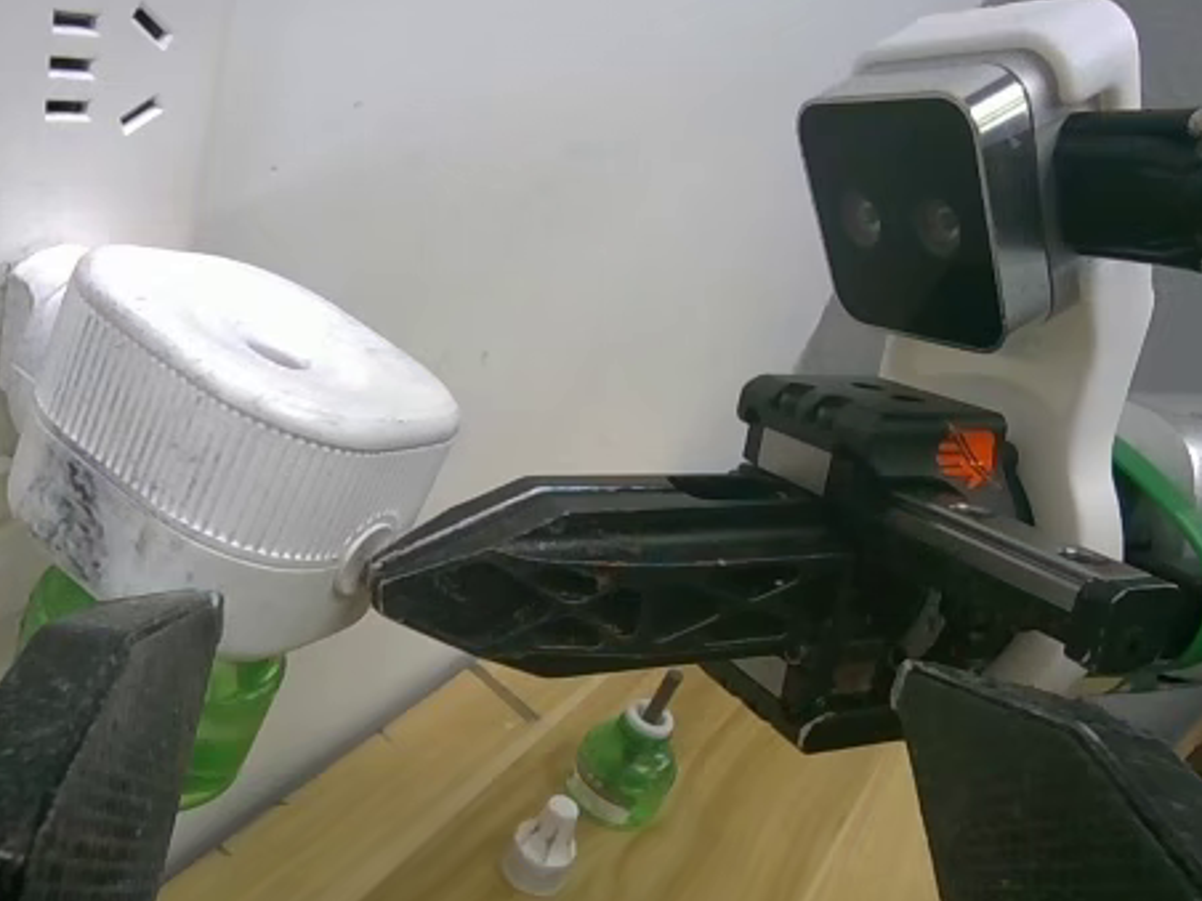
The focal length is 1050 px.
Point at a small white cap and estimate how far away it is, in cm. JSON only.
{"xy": [543, 846], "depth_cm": 41.1}
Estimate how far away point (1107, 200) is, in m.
0.139
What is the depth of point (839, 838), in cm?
46.4
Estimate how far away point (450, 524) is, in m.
0.153
